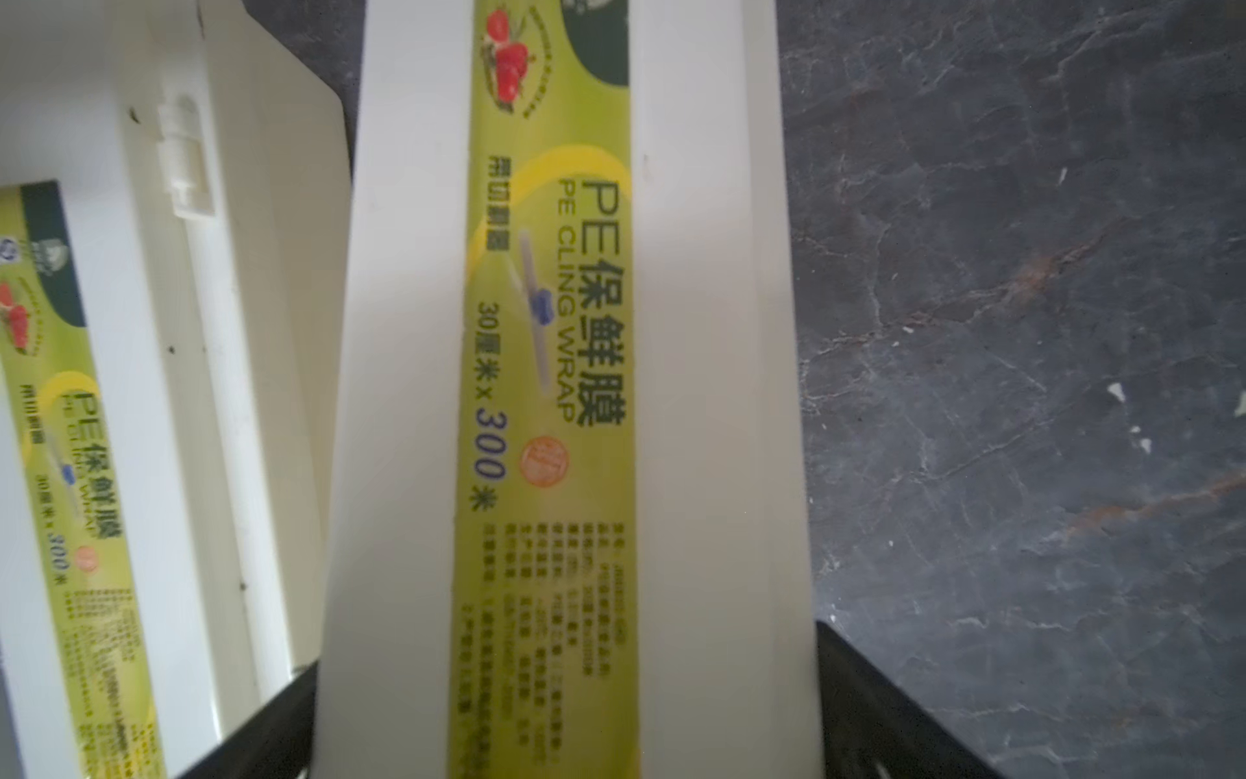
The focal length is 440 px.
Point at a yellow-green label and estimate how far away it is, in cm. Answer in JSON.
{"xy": [547, 677], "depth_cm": 6.8}
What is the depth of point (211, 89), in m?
0.126
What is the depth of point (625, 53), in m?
0.079
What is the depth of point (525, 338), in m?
0.073
